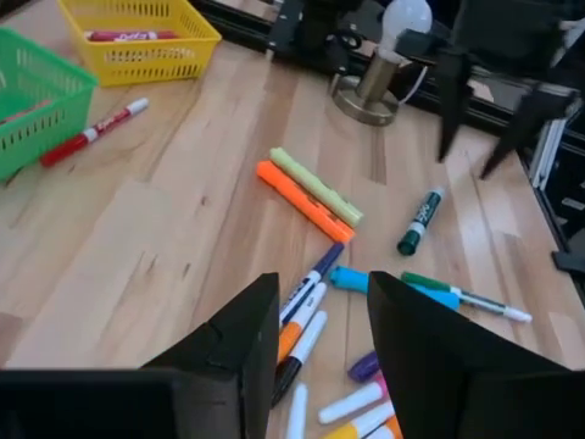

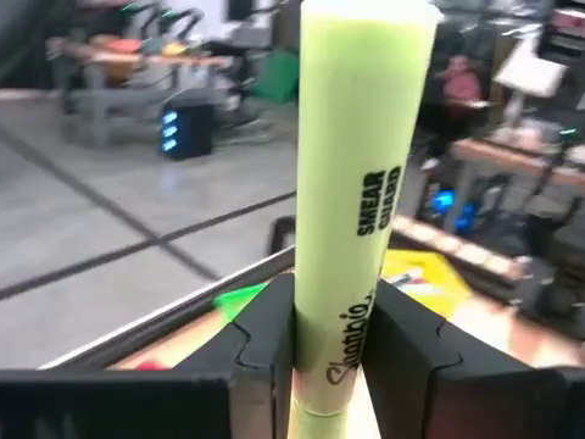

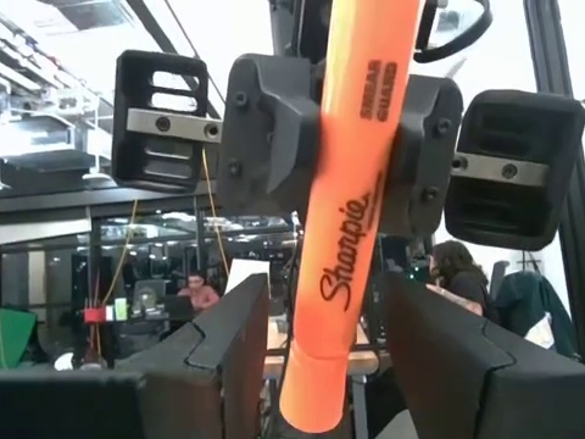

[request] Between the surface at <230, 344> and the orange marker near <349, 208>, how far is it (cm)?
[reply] 4.0
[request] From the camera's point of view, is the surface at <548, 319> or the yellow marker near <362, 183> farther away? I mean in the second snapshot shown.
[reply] surface at <548, 319>
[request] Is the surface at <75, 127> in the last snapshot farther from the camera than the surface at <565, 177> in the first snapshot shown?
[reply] Yes
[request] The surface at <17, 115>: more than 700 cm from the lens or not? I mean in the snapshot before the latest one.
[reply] No
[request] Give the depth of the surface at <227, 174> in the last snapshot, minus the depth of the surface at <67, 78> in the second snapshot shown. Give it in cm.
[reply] -358.0
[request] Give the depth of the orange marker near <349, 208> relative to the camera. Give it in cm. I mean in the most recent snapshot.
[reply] 8.9
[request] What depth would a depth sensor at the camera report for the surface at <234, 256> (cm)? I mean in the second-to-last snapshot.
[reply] 229.9
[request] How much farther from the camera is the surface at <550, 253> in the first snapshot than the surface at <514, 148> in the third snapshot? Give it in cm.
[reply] 31.3
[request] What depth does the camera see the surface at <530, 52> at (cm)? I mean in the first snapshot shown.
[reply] 28.1
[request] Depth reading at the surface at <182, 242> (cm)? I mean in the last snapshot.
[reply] 446.6
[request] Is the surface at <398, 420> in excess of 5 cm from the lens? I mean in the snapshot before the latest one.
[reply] Yes
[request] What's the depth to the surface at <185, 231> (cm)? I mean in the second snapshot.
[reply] 247.7
